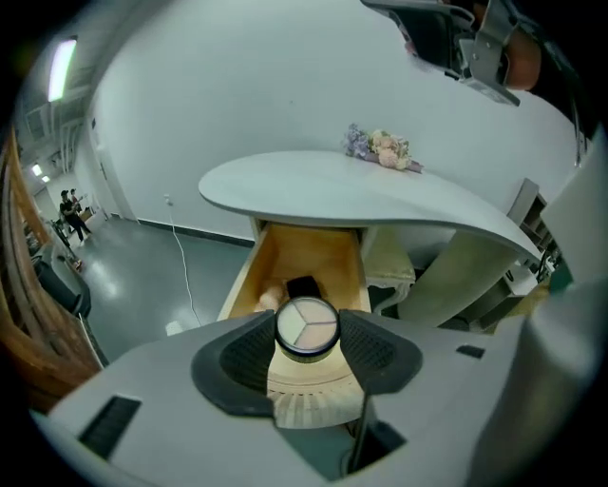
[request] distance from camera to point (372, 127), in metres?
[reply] 0.480 metres
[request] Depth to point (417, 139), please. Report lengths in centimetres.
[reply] 45.0 centimetres
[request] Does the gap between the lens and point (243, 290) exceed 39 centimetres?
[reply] no
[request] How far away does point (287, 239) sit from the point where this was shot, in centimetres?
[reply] 37.2 centimetres
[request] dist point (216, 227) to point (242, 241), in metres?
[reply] 0.263 metres
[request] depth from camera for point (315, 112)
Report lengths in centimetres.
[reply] 49.0 centimetres
